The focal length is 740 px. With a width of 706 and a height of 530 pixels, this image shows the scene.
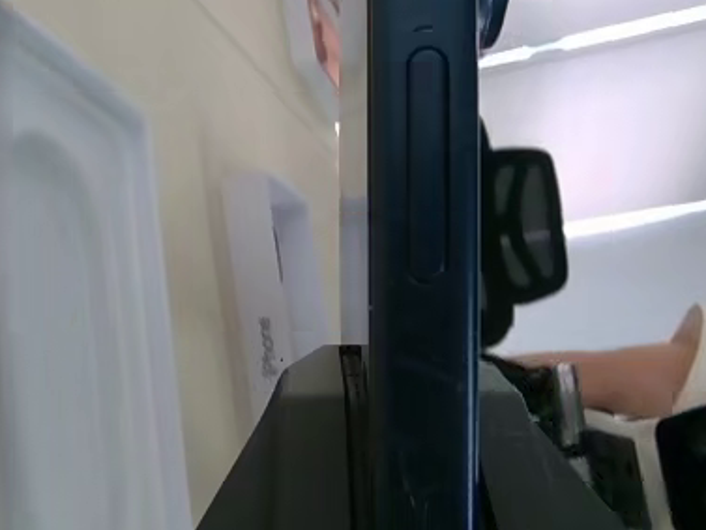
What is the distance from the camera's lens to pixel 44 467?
7.41 inches

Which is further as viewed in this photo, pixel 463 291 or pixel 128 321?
pixel 128 321

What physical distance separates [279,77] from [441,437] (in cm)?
50.2

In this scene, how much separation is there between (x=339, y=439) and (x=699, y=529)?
21.8cm

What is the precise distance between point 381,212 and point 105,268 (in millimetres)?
194

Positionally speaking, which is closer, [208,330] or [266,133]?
[208,330]

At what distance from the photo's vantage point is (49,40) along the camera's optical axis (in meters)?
0.226

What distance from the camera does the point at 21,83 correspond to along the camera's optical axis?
20.8 centimetres

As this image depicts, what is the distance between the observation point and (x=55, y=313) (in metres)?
0.207

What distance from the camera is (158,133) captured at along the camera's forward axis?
0.302 m

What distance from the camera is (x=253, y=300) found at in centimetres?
37.4

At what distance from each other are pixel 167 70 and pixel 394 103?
282 mm

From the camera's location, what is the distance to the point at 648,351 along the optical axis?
0.898 meters

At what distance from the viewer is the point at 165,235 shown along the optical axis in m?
0.288

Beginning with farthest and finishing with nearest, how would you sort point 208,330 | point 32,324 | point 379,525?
1. point 208,330
2. point 32,324
3. point 379,525

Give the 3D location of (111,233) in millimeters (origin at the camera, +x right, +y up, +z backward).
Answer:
(-82, 11, -248)

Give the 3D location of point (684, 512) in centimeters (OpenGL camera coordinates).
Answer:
(11.1, -8.3, -24.6)

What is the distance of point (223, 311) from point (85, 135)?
122 mm

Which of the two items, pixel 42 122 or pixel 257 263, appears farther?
pixel 257 263

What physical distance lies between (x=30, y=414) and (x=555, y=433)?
0.177 meters

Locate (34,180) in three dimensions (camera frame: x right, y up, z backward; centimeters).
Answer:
(-9.1, 2.4, -20.8)

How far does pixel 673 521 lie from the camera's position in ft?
0.822

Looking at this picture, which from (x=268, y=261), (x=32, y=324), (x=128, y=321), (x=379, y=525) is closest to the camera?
(x=379, y=525)
